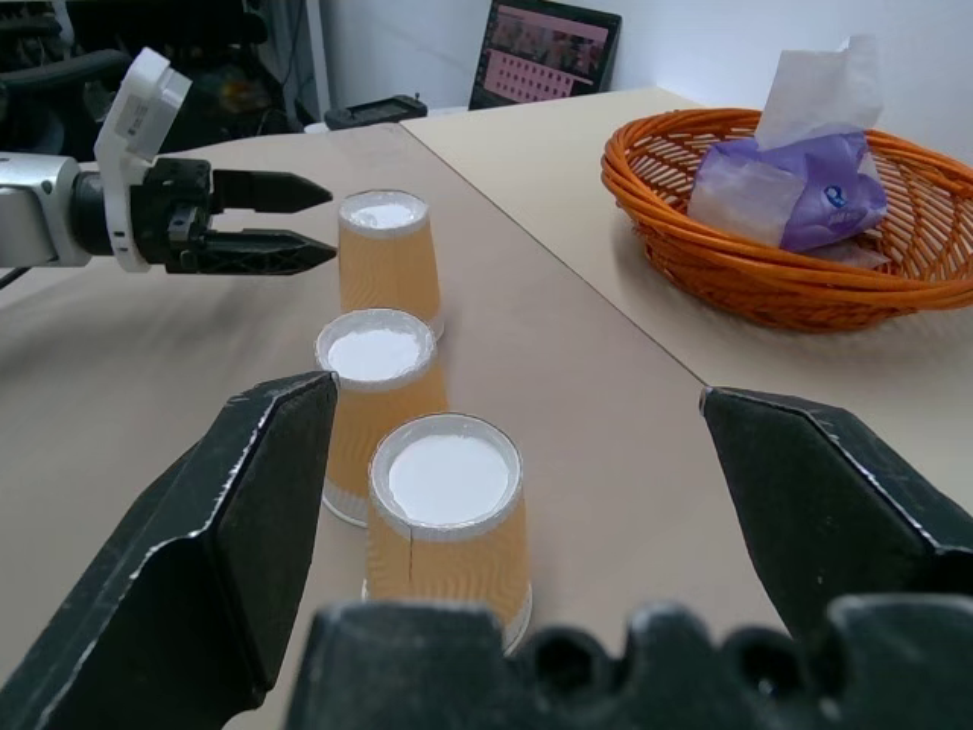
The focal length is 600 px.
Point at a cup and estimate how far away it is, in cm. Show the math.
Position in the image: (386, 254)
Edges: (339, 263), (435, 263)
Apparent span = 435 - 339 = 96 px
True span: about 5.7 cm
Distance = focal length * true span / apparent span = 600 * 5.7 / 96 = 35.6 cm
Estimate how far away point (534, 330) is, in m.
0.41
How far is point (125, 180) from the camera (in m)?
0.32
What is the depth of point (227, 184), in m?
0.38
